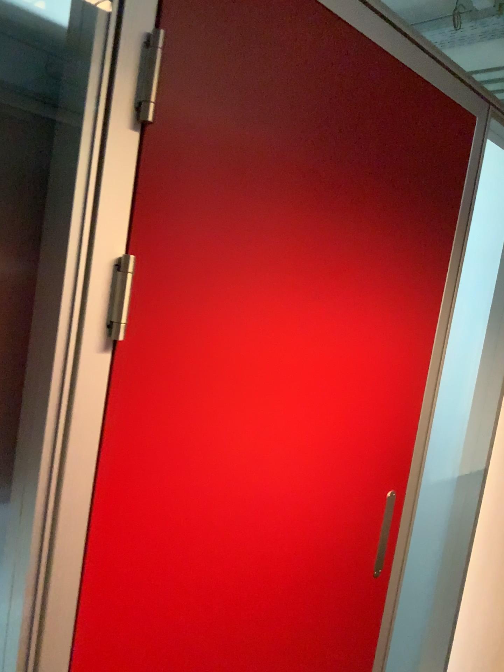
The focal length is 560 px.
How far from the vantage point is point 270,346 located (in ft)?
3.41

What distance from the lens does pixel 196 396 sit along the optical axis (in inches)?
36.8

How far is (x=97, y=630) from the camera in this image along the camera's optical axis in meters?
0.87

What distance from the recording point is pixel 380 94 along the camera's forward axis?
1129mm

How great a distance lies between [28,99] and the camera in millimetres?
762

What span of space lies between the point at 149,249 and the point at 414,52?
76cm

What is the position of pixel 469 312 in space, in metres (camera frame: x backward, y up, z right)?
(-1.84, 0.05, 0.72)

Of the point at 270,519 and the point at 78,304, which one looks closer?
the point at 78,304

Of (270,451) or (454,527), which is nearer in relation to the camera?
(270,451)

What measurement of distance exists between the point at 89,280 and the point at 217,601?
2.20ft

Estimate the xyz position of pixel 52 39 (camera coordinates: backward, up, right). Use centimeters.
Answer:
(-77, 40, -27)

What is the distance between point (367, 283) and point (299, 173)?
32 centimetres

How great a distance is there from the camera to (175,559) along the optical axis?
965 millimetres

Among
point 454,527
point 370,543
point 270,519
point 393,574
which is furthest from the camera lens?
point 454,527

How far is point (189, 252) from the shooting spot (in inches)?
34.3

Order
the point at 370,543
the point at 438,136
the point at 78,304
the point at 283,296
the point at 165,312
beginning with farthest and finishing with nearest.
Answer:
the point at 370,543 → the point at 438,136 → the point at 283,296 → the point at 165,312 → the point at 78,304

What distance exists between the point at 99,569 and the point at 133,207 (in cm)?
55

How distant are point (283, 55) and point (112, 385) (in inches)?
23.9

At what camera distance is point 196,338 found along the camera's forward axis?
3.00 feet

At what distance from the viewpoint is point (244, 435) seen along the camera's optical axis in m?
1.03

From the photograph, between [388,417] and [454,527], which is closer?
[388,417]

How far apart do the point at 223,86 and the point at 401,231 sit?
0.58m

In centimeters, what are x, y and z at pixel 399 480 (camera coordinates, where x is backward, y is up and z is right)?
(-144, -39, 38)
